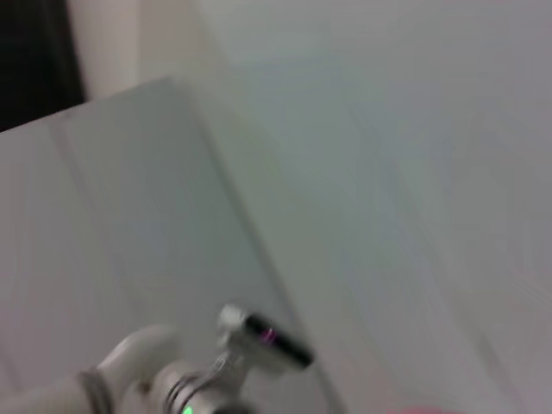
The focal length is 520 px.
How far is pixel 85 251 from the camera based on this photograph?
132.2 cm

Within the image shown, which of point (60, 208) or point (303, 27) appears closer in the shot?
point (303, 27)

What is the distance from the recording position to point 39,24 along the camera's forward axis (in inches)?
135.04

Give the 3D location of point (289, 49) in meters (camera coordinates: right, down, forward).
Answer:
(0.012, -0.247, 0.812)

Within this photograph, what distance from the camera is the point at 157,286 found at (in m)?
1.328

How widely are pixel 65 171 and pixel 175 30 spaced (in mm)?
452

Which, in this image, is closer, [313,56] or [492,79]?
[492,79]

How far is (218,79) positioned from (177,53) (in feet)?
0.857

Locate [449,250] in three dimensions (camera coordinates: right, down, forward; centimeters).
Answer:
(21.5, 5.4, 67.2)

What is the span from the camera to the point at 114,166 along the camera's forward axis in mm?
1358

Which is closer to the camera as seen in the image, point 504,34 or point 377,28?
point 504,34

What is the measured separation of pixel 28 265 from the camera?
1303 mm

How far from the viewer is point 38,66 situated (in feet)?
11.476

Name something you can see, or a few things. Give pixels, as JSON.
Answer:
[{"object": "silver fitting", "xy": [249, 341]}]

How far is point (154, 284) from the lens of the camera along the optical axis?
4.359ft

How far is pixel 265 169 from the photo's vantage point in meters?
1.123

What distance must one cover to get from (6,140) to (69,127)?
15.5cm

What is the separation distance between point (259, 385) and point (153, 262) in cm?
41.4
